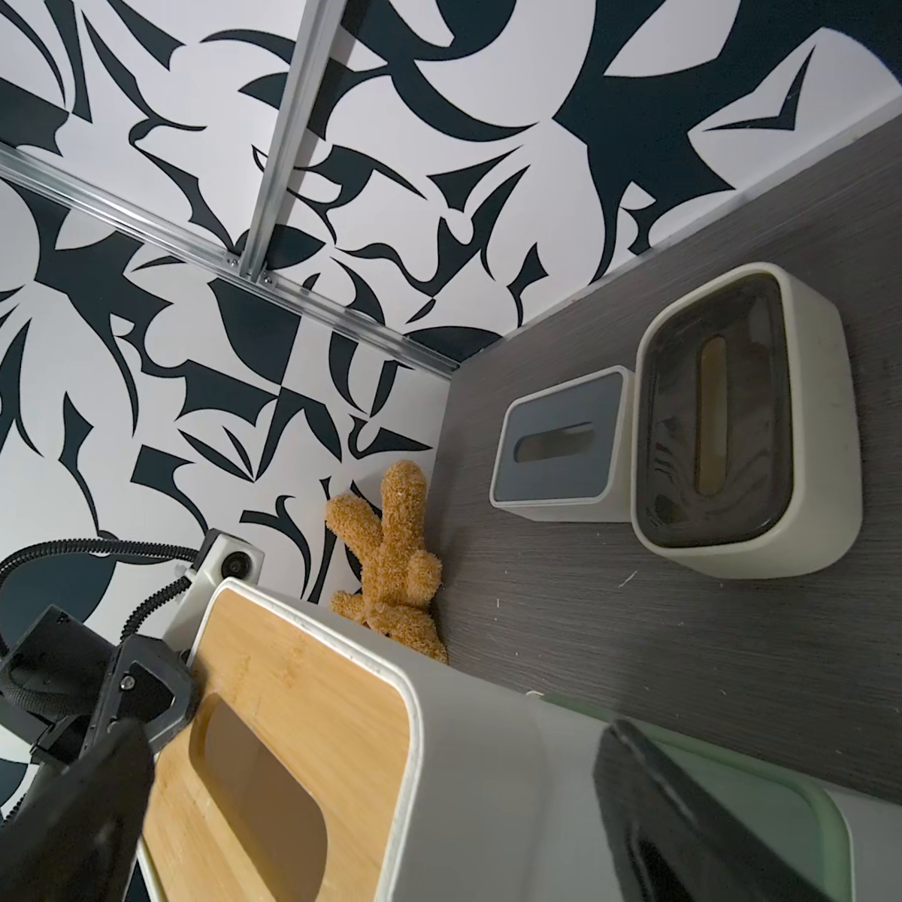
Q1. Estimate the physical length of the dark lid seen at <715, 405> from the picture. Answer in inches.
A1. 7.1

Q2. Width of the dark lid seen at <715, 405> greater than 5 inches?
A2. no

